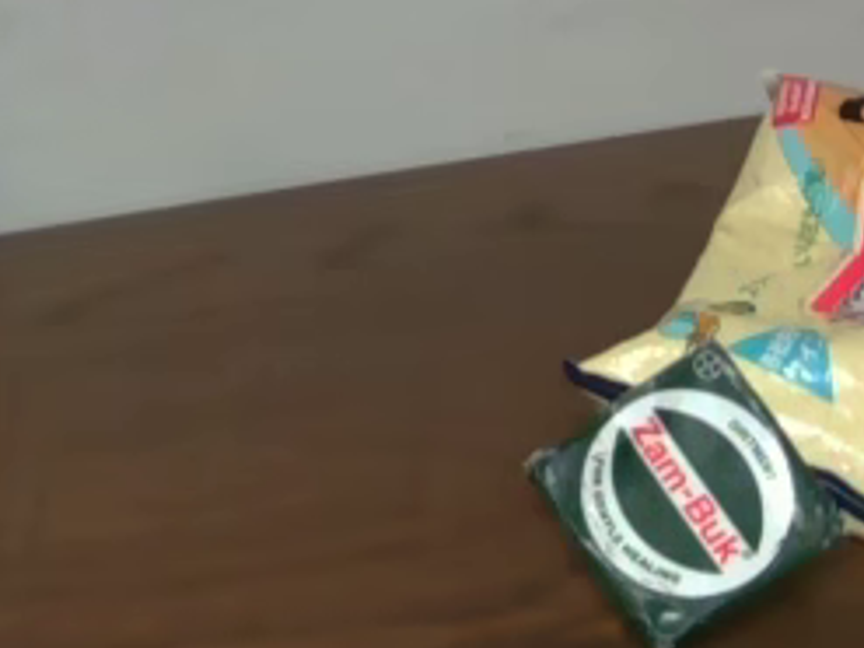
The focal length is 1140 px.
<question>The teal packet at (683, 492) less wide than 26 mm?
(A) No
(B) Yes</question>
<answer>(A) No</answer>
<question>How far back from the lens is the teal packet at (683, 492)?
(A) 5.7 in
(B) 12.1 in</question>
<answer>(B) 12.1 in</answer>
